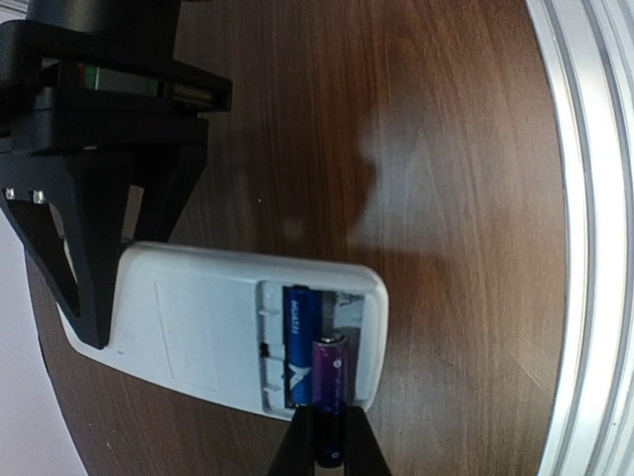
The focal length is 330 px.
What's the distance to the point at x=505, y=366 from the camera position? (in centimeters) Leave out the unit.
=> 17.7
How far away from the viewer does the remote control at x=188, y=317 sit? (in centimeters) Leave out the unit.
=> 9.4
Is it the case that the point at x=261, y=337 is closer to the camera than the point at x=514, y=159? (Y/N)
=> Y.
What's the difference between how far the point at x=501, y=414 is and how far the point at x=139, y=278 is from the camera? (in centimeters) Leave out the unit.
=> 8.5
